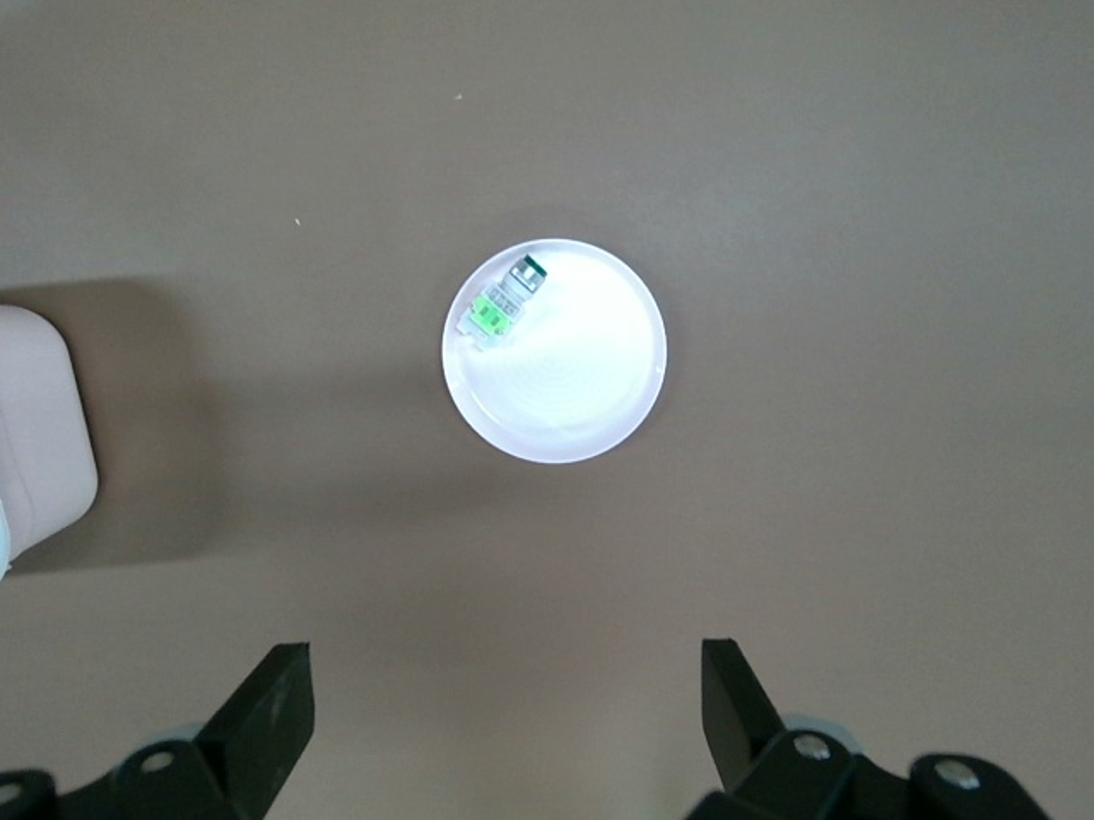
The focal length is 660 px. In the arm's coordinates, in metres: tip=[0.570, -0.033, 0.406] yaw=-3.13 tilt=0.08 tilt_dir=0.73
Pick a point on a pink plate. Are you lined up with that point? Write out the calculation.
Pink plate: pixel (580, 402)
Spot straight below the gripper: (563, 401)
Offset right in the image: about 0.014 m
Offset up in the image: about -0.001 m
Image right, in the arm's axes = (cos(yaw), sin(yaw)) = (cos(-3.13), sin(-3.13)) = (-1.000, -0.012)
Image up, in the arm's axes = (-sin(yaw), cos(yaw)) = (0.012, -1.000)
Move = offset right * image right + offset up * image up = 0.014 * (-1.000, -0.012) + (-0.001) * (0.012, -1.000) = (-0.014, 0.001) m
Target = tip + move = (0.570, -0.033) + (-0.014, 0.001) = (0.556, -0.032) m
Distance to move = sqrt((-0.014)^2 + 0.001^2) = 0.014 m
Lined up (within 0.02 m)? 0.014 < 0.02, so yes
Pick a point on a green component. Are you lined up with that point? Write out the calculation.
Green component: pixel (506, 299)
Spot straight below the gripper: (563, 401)
Offset right in the image: about -0.044 m
Offset up in the image: about 0.086 m
Image right, in the arm's axes = (cos(yaw), sin(yaw)) = (cos(-3.13), sin(-3.13)) = (-1.000, -0.012)
Image up, in the arm's axes = (-sin(yaw), cos(yaw)) = (0.012, -1.000)
Move = offset right * image right + offset up * image up = -0.044 * (-1.000, -0.012) + 0.086 * (0.012, -1.000) = (0.045, -0.085) m
Target = tip + move = (0.570, -0.033) + (0.045, -0.085) = (0.615, -0.118) m
Distance to move = sqrt(0.045^2 + (-0.085)^2) = 0.096 m
Lined up (within 0.02 m)? 0.096 >= 0.02, so no
